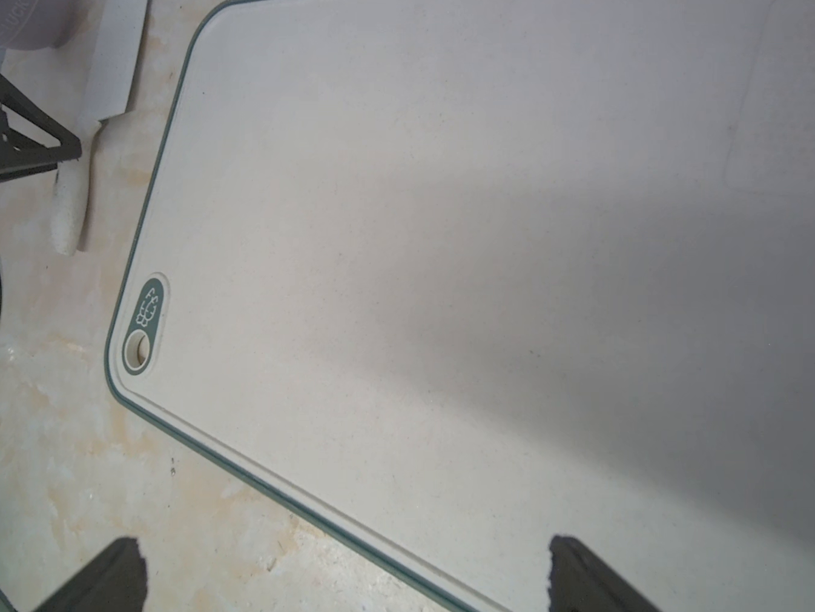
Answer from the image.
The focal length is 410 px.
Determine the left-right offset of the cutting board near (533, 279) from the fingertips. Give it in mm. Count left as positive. -80
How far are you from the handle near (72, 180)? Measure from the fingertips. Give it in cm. 37.6
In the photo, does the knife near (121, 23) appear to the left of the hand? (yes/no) Yes
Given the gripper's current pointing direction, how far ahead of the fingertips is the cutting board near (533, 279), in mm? 104
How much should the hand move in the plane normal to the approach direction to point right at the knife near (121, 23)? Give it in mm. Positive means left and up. 211, 132
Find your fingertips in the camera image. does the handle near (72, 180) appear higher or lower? Higher
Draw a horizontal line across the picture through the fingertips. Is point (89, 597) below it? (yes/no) Yes
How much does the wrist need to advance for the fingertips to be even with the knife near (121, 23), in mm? 368
